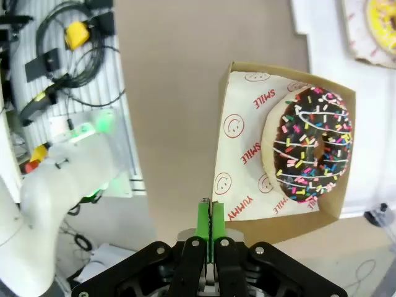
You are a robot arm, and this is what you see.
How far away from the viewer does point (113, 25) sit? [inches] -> about 16.3 in
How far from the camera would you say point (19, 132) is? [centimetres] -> about 58.4 cm
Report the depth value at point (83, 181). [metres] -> about 0.417 m
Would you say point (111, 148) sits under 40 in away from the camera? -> yes
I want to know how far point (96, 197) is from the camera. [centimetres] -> about 57.4 cm
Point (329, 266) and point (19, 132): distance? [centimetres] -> about 212.8 cm
